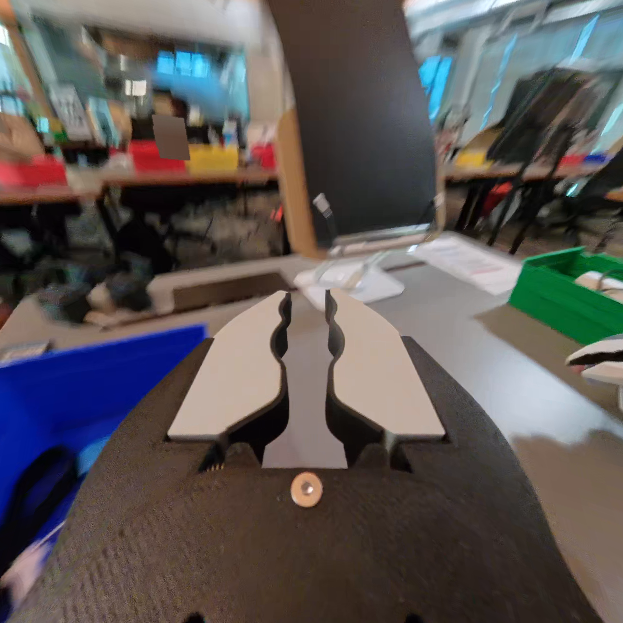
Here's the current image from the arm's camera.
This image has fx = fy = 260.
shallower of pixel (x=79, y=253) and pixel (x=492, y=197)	pixel (x=79, y=253)
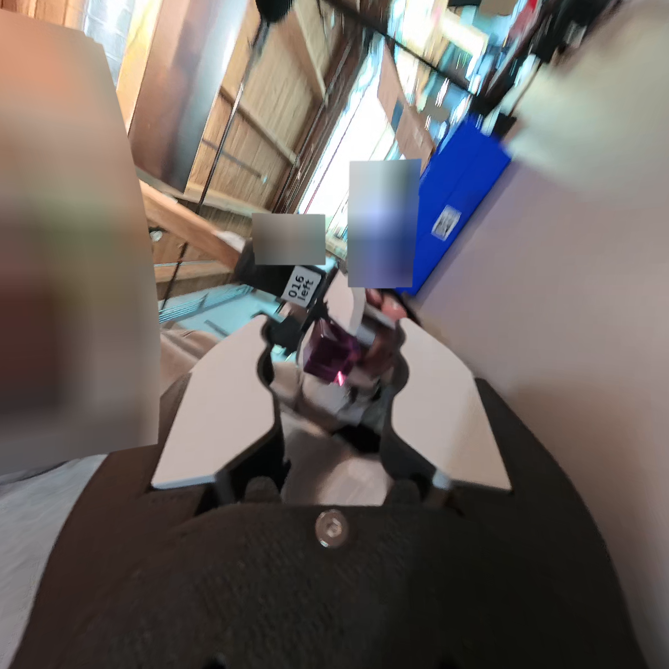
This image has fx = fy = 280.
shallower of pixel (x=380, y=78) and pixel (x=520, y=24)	pixel (x=380, y=78)
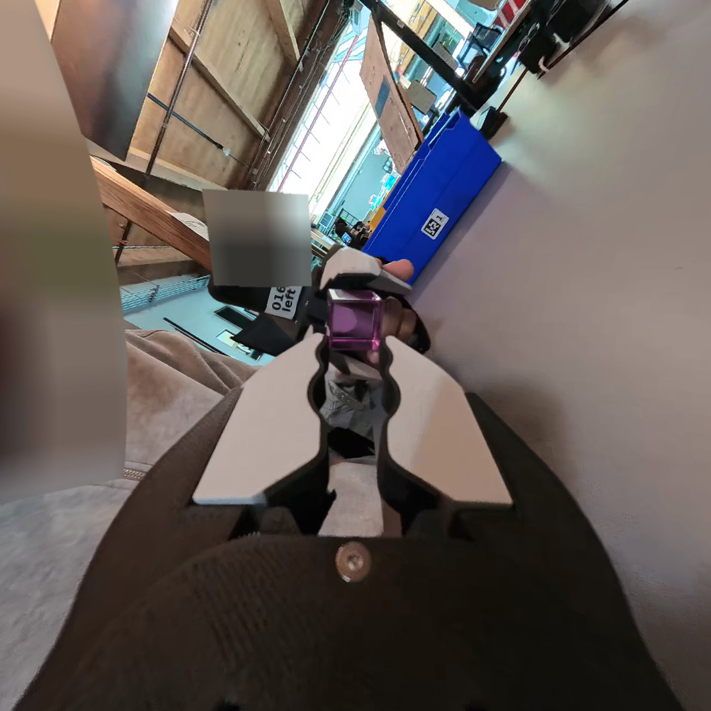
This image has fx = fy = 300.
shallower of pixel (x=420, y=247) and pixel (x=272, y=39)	pixel (x=420, y=247)
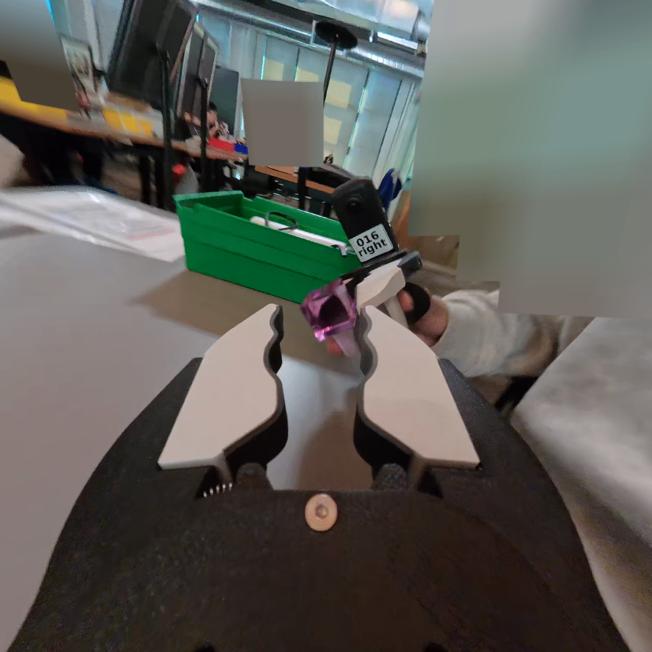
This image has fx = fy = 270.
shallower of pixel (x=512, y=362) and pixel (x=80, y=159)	pixel (x=512, y=362)
